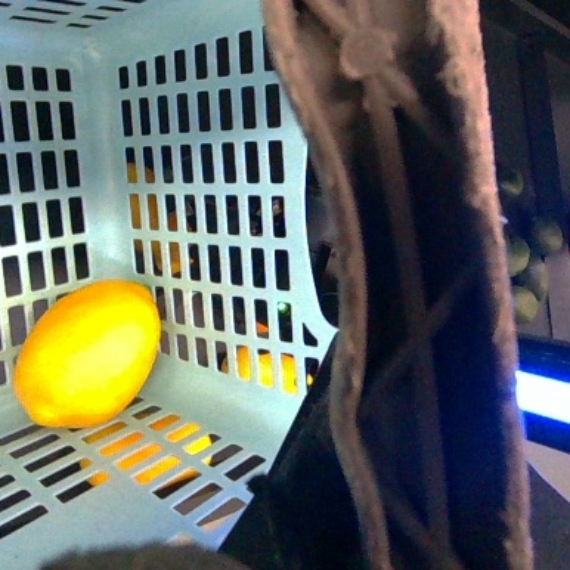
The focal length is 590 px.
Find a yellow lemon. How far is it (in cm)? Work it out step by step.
Location: (87, 353)
Endpoints: (29, 416), (151, 294)
Size in pixels = sqrt((151 - 29)**2 + (416 - 294)**2) = 173 px
Real size ~ 8.5 cm
Depth = focal length * real size / size in pixels = 590 * 8.5 / 173 = 29.0 cm
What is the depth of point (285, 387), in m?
0.29
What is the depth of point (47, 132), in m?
0.31
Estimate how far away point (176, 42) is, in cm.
29.3
